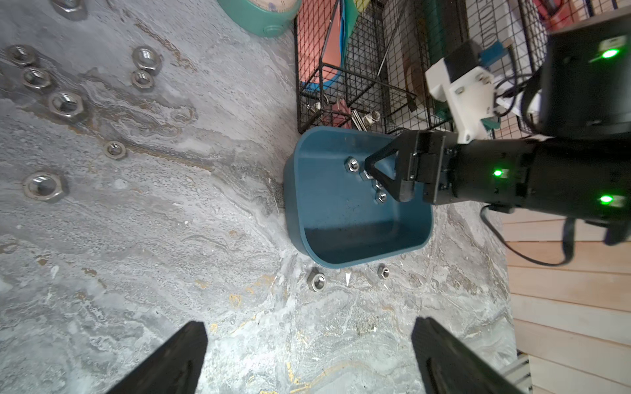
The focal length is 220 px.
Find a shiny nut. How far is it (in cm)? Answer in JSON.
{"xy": [64, 103], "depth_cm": 20.9}
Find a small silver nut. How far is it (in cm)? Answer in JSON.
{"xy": [148, 60], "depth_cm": 24.5}
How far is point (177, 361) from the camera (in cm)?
7.4
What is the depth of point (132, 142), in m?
0.23
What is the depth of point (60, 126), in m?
0.21
